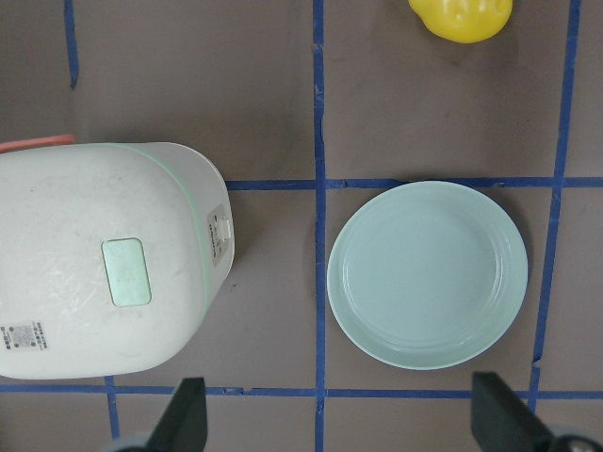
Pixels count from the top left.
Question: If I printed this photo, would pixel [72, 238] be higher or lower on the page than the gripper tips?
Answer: In the photo, pixel [72, 238] appears higher than the gripper tips.

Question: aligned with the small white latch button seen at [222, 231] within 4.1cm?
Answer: No

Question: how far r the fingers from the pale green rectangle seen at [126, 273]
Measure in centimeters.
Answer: It's 18cm.

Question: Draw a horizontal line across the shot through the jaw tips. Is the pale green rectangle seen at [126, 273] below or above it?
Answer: In the shot, the pale green rectangle seen at [126, 273] is above the jaw tips.

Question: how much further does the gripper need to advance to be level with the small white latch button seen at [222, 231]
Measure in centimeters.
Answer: Approx. 22cm.

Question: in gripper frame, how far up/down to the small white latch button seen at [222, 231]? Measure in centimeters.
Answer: It's 3cm up in the gripper's frame.

